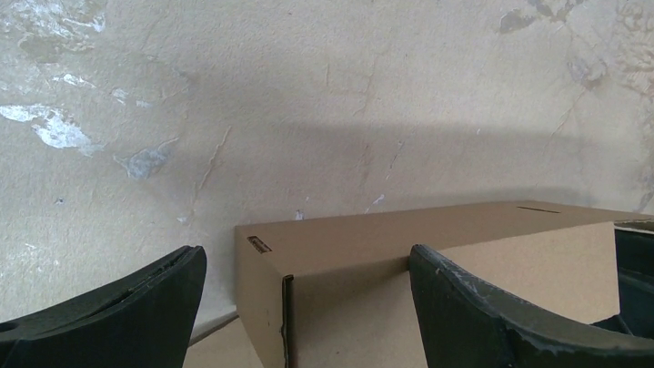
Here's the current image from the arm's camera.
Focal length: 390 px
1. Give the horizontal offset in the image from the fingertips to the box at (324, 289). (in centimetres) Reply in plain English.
0.7cm to the right, roughly.
